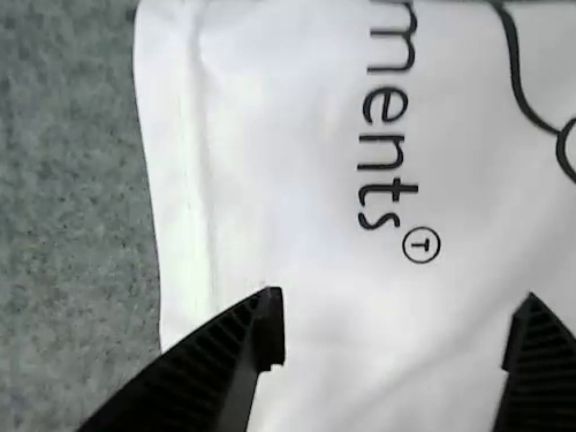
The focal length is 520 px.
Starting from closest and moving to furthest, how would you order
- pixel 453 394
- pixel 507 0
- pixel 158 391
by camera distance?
pixel 158 391 < pixel 507 0 < pixel 453 394

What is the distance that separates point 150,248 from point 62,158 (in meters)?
0.039

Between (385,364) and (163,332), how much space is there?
0.076 meters

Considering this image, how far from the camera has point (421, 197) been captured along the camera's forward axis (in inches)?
6.41

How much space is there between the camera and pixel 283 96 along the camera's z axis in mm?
158

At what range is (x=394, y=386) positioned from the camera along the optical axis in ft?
0.587

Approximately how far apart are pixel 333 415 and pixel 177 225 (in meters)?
0.084

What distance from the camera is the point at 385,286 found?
17.0 cm

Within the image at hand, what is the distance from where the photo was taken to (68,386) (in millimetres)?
185

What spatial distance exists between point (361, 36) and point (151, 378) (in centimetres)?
11.0

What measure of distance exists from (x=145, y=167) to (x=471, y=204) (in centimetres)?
10.3

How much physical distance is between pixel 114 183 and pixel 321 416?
0.105 metres

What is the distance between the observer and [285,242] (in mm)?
168

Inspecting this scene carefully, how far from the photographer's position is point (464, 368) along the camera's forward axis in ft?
0.578

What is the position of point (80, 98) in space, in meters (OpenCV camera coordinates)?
(-0.063, -0.036, 0.162)

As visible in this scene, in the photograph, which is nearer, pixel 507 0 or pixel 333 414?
pixel 507 0

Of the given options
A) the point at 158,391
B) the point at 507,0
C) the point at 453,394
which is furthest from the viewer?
the point at 453,394

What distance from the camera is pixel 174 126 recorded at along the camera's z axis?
0.531 ft

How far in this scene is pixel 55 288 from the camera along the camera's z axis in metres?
0.177

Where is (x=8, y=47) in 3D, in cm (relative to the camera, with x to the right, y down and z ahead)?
(-8.3, -5.0, 16.0)

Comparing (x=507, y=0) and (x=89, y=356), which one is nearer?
(x=507, y=0)

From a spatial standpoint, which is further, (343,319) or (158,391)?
(343,319)

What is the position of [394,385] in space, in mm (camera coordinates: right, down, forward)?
(36, 58, 179)
